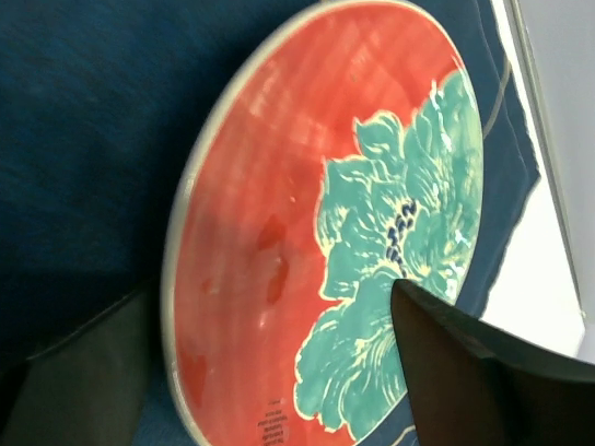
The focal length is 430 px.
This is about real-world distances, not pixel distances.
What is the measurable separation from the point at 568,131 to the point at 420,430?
425 millimetres

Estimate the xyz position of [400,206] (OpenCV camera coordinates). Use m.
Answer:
(0.057, -0.009, 0.236)

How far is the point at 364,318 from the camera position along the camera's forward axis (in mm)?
236

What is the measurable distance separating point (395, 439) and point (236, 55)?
300mm

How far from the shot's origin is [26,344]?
8.5 centimetres

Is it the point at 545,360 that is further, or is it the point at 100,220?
the point at 100,220

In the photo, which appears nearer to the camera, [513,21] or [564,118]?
[513,21]

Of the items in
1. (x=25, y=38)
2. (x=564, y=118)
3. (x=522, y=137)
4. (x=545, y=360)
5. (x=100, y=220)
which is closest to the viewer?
(x=545, y=360)

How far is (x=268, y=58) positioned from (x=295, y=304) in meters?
0.10

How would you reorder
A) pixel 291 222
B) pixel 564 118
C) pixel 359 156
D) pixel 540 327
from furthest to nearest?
pixel 540 327, pixel 564 118, pixel 359 156, pixel 291 222

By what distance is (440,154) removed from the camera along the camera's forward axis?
0.24 metres

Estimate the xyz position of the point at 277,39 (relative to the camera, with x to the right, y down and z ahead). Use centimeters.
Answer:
(-0.6, -5.7, 13.5)

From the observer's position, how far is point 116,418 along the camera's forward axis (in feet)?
0.36

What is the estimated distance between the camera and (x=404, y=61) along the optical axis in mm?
193

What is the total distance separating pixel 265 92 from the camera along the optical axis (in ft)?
0.46

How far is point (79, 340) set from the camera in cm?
8.9

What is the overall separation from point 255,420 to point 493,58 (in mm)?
271

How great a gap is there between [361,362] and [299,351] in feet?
0.19

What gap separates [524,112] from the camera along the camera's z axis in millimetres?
351

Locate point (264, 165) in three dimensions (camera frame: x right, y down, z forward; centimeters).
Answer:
(-1.2, -2.0, 15.4)

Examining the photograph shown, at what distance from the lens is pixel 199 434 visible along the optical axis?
0.15m

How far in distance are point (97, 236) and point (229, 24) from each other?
0.271 ft
